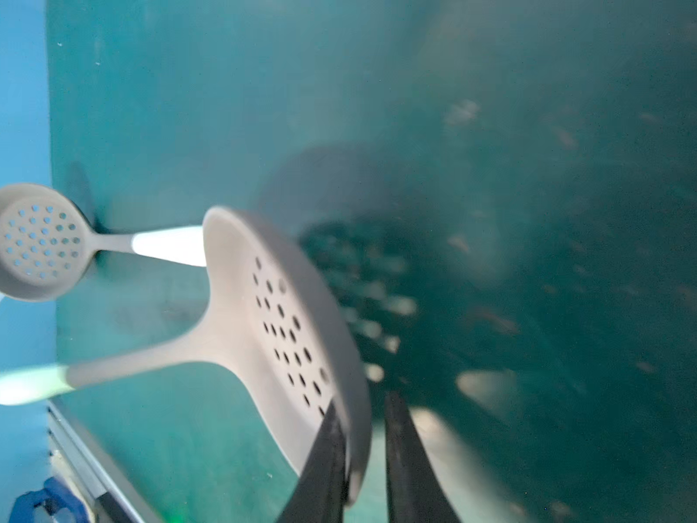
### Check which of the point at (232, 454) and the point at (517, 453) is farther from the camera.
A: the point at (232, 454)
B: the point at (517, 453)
A

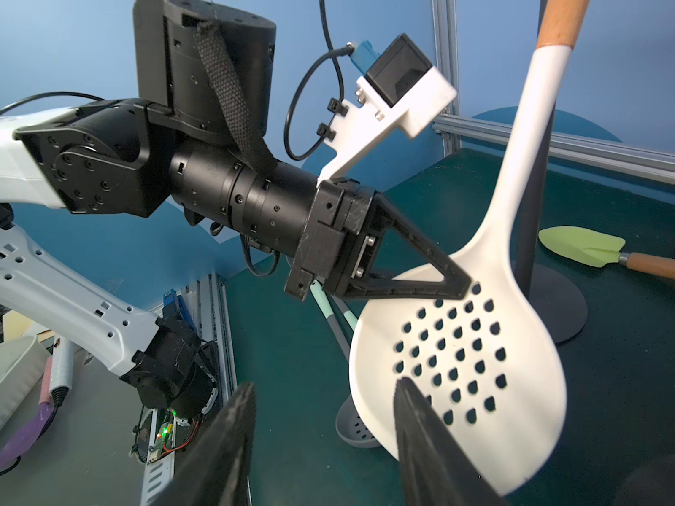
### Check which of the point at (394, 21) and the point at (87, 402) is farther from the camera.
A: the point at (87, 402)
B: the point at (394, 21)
B

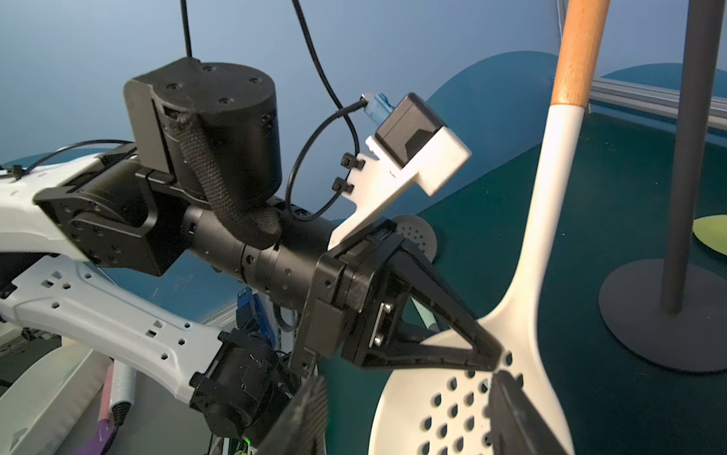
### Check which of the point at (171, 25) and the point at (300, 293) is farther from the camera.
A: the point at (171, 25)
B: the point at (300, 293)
A

